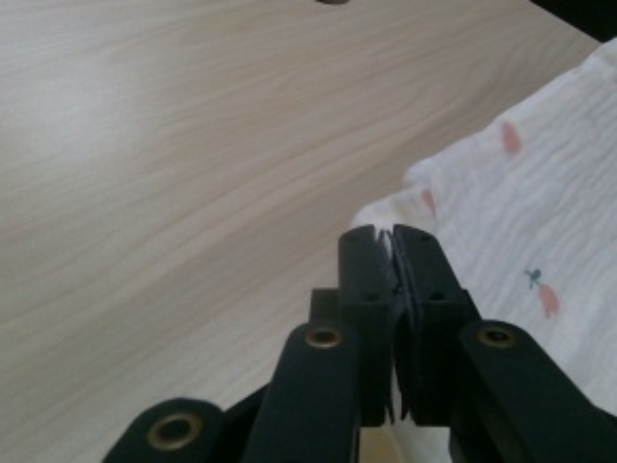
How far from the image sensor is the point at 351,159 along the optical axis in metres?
0.260

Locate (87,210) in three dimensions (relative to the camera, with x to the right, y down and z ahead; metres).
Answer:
(-0.094, -0.009, 0.203)

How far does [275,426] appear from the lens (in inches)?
2.14

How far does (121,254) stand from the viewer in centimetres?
19.2

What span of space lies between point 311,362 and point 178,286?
0.435 ft

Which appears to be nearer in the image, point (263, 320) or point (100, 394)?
point (100, 394)

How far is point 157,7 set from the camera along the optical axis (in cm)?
32.0

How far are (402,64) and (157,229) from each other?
0.232m

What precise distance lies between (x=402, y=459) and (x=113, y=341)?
0.112 m

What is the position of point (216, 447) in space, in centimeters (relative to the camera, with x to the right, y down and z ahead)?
(-1.1, 2.6, 5.6)

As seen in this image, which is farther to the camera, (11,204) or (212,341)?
(11,204)

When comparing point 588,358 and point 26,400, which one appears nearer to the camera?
point 26,400

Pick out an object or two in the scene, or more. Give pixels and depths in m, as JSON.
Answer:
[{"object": "cloth", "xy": [590, 204], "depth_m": 0.227}]

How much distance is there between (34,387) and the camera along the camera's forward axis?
155 mm

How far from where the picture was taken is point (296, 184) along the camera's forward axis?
238 millimetres

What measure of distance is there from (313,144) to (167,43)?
119 millimetres

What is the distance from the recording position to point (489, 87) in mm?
349

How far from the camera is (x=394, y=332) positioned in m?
0.087
